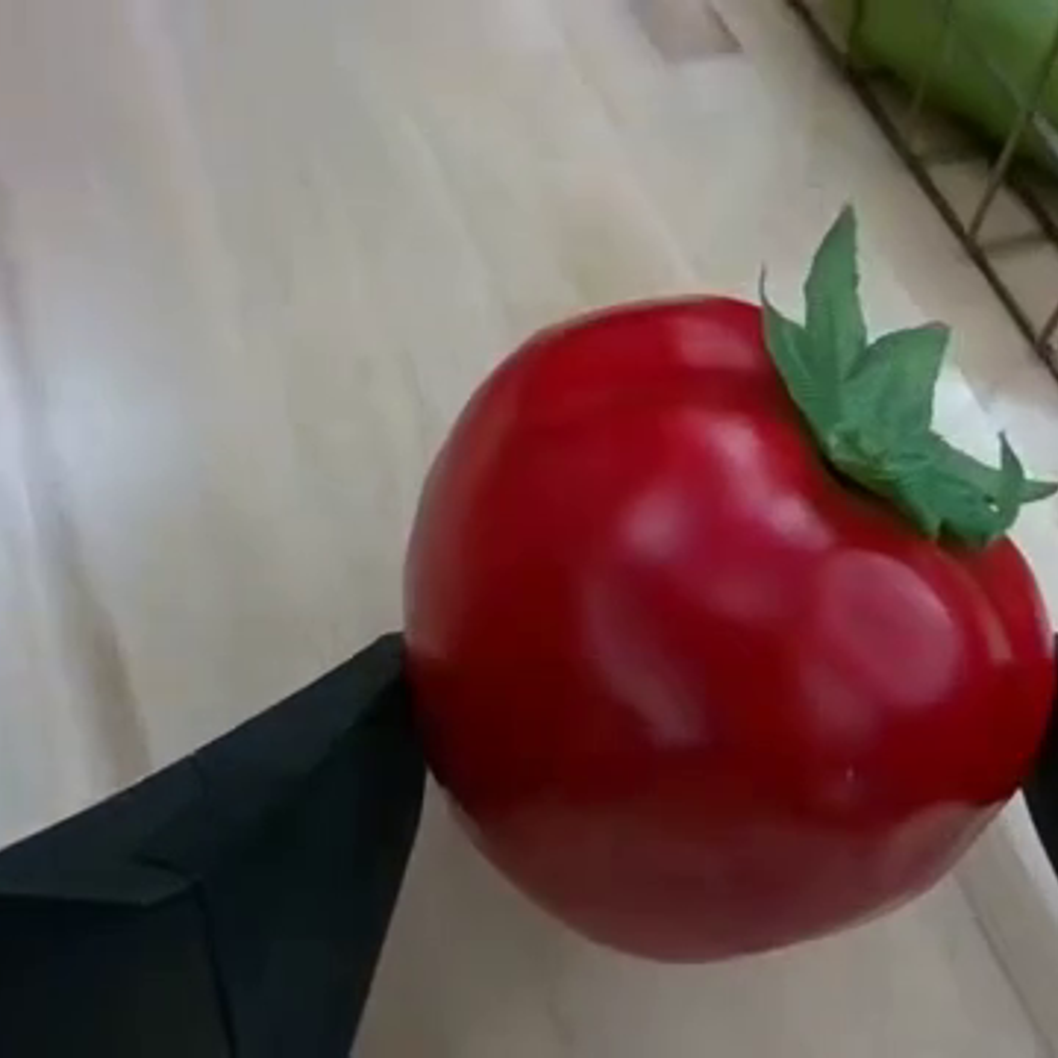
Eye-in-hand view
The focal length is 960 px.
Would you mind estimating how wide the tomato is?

Somewhere near 6.1 centimeters.

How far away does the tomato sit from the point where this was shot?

Around 7.6 centimeters.

